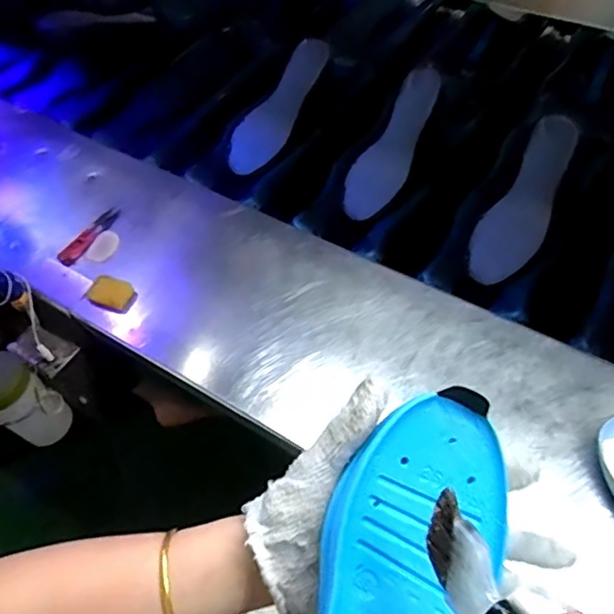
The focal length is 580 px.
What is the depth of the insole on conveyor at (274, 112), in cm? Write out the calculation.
Edge pixels: (328, 45), (232, 172)
True span ≈ 23.7 cm
Span in the image = √((328 - 232)² + (172 - 45)²) = 159 px
Depth = focal length · true span / span in the image = 580 · 23.7 / 159 = 86.5 cm
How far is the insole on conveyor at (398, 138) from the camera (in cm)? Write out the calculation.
Edge pixels: (439, 75), (350, 218)
True span ≈ 23.2 cm
Span in the image = √((439 - 350)² + (218 - 75)²) = 168 px
Depth = focal length · true span / span in the image = 580 · 23.2 / 168 = 80.1 cm
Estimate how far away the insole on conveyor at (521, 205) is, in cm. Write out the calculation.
Edge pixels: (575, 123), (479, 283)
True span ≈ 22.9 cm
Span in the image = √((575 - 479)² + (283 - 123)²) = 187 px
Depth = focal length · true span / span in the image = 580 · 22.9 / 187 = 71.0 cm
